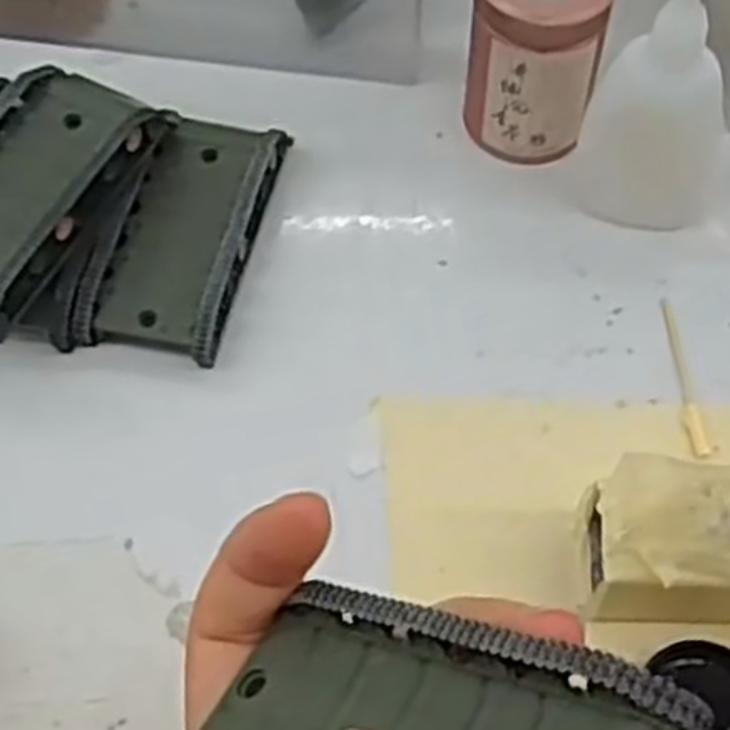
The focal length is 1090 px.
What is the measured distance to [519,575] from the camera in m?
0.307

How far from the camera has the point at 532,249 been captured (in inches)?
14.47

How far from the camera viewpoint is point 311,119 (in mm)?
398

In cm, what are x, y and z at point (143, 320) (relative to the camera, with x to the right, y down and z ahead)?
(-6.8, -1.4, 34.5)

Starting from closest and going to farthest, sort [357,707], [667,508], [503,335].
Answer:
[357,707]
[667,508]
[503,335]

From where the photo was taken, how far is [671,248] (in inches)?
14.48

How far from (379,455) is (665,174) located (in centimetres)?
13.0

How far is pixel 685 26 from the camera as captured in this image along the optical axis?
1.036ft

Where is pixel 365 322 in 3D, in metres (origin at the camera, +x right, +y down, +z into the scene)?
(0.001, -0.014, 0.355)

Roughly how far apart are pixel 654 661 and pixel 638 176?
155mm

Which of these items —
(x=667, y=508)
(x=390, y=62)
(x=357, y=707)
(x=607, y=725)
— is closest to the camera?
(x=607, y=725)

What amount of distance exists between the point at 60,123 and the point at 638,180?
18.5 centimetres

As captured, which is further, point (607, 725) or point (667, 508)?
point (667, 508)

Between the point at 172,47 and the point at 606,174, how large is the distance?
0.174m

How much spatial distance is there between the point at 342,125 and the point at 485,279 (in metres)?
0.083

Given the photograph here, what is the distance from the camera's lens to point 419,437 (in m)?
0.332

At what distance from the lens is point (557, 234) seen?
1.216 ft

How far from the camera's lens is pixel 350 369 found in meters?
0.345

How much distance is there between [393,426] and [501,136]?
11.5cm

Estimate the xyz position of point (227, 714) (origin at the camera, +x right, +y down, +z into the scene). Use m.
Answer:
(-0.025, 0.065, 0.204)

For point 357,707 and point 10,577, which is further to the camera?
point 10,577

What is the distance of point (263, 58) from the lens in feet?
1.368

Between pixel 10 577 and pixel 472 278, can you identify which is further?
pixel 472 278
